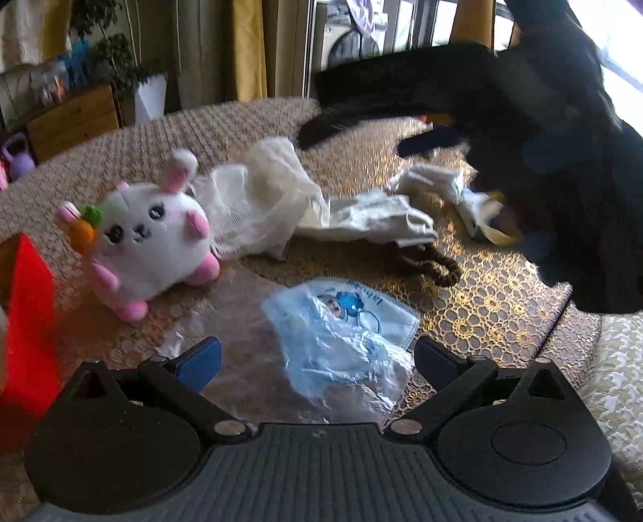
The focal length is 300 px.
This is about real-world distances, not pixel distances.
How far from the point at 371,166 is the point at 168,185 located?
11.27 inches

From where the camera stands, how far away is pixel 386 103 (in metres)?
0.12

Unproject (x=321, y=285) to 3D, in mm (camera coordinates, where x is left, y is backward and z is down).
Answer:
(-2, -235, 14)

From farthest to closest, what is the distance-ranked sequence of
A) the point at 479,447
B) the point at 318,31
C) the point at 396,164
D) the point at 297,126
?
the point at 318,31 → the point at 297,126 → the point at 396,164 → the point at 479,447

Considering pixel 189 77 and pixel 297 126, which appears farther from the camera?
pixel 189 77

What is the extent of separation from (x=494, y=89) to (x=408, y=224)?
0.16m

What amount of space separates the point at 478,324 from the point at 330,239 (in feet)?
0.49

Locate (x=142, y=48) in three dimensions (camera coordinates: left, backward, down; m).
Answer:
(0.954, -1.080, -1.182)

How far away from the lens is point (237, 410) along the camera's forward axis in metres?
0.17

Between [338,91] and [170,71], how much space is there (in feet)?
5.79

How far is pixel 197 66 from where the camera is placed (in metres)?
1.24

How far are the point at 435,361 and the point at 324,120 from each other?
0.13 metres

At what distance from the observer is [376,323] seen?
0.712 feet

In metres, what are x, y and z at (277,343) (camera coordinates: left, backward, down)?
(0.029, -0.206, 0.053)

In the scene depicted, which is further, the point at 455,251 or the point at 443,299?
the point at 455,251

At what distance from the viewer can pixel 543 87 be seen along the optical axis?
0.263 feet

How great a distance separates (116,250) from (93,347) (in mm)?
90

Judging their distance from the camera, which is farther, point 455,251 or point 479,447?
point 455,251

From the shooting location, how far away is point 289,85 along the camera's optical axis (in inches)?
55.97

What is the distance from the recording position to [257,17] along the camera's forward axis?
1.08 m

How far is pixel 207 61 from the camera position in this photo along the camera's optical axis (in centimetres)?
123.4

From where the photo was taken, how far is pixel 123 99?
1.12m

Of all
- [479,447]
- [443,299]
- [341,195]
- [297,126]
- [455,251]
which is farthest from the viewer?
[297,126]
